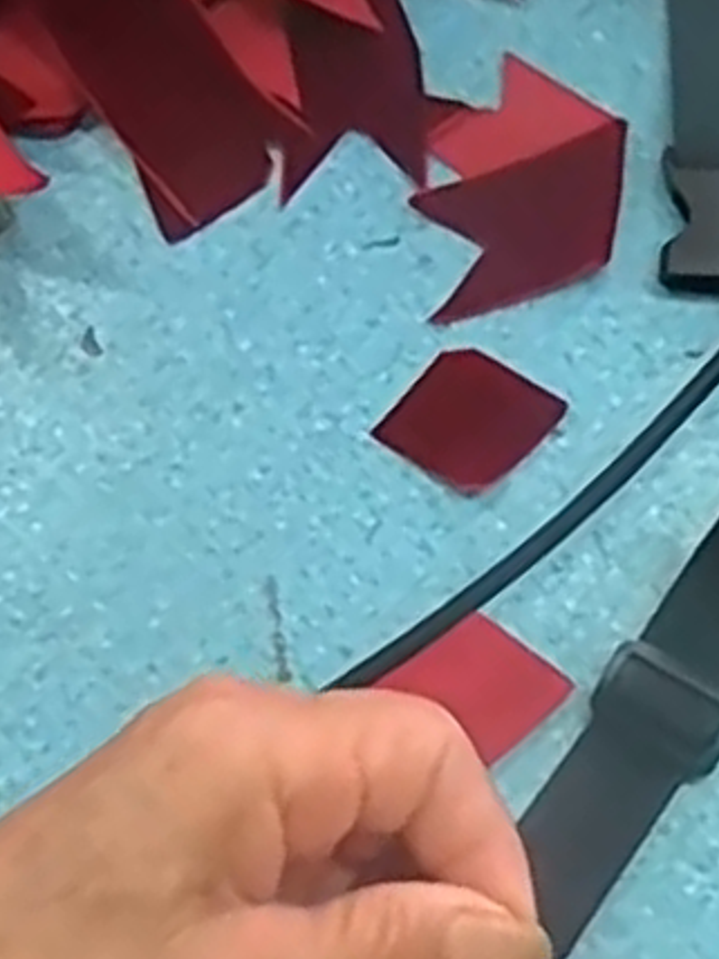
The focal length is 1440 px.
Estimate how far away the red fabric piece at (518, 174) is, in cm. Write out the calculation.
Edges: (508, 55), (508, 308)
Actual size ≈ 6.6 cm
Apparent size = 308 - 55 = 253 px
Distance = focal length · actual size / apparent size = 1440 · 6.6 / 253 = 37.6 cm
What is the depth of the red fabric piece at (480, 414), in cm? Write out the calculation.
Edges: (414, 382), (527, 458)
Actual size ≈ 3.3 cm
Apparent size = √((527 - 414)² + (458 - 382)²) = 136 px
Distance = focal length · actual size / apparent size = 1440 · 3.3 / 136 = 34.9 cm
